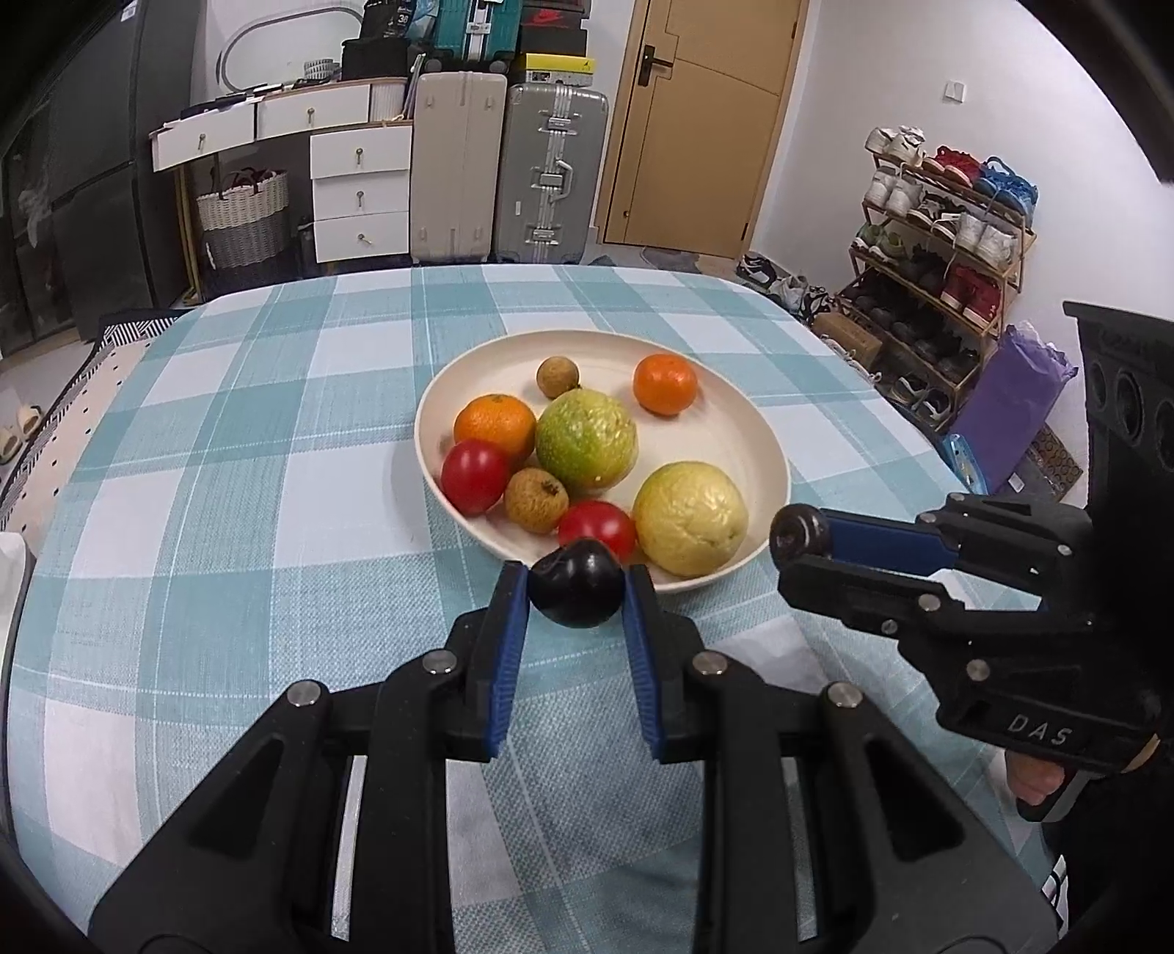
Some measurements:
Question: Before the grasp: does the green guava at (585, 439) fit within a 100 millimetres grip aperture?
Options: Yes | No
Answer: Yes

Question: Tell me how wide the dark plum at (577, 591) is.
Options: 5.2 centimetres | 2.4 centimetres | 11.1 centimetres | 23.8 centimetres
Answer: 2.4 centimetres

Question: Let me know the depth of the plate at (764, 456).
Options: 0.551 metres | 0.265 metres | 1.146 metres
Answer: 0.265 metres

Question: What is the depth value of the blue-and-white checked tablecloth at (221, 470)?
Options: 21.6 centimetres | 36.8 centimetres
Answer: 21.6 centimetres

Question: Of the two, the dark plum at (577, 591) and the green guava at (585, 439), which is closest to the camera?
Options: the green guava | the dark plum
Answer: the dark plum

